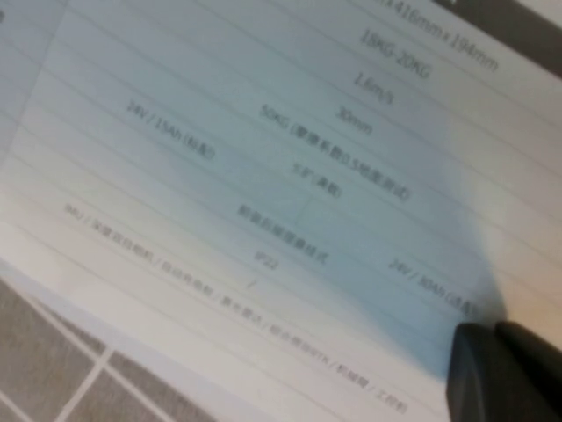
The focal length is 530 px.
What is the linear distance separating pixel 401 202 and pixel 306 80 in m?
0.032

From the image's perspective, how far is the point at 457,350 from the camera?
0.111 meters

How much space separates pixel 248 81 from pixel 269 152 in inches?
0.61

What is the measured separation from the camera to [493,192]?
0.109 metres

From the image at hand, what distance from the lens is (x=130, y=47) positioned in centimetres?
11.7

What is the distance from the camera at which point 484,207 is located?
0.110 m

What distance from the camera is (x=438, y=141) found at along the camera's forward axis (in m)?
0.108

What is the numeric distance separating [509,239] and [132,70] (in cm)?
8.8

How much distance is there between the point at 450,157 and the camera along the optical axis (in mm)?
109

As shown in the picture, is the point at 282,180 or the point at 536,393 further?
the point at 282,180

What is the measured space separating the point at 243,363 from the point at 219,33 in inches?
3.01

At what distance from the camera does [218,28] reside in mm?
112

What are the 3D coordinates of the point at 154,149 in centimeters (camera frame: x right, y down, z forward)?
(-2.8, -1.7, 12.1)

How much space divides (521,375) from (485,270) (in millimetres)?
25

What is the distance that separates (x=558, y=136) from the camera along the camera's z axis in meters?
0.103

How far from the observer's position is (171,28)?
0.114m

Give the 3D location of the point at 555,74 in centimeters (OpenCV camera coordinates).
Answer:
(5.2, -2.8, 10.0)

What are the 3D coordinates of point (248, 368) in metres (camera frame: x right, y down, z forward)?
(-0.007, 0.036, 0.131)

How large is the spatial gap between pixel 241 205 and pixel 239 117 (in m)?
0.019

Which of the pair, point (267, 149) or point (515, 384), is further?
point (267, 149)

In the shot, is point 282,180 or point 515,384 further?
point 282,180
